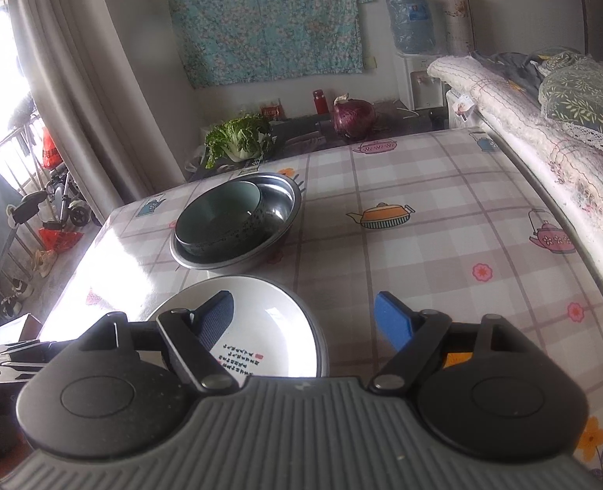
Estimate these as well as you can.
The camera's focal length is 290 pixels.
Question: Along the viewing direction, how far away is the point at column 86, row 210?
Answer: 1.85 metres

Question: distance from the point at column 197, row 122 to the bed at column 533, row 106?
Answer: 2.00 metres

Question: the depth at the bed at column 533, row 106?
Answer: 0.32 metres

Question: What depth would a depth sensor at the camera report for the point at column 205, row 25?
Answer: 1.46 metres

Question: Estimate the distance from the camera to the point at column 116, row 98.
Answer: 1.30 metres

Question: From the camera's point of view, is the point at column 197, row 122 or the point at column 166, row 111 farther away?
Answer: the point at column 197, row 122

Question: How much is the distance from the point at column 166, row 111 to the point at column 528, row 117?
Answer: 1.82 metres

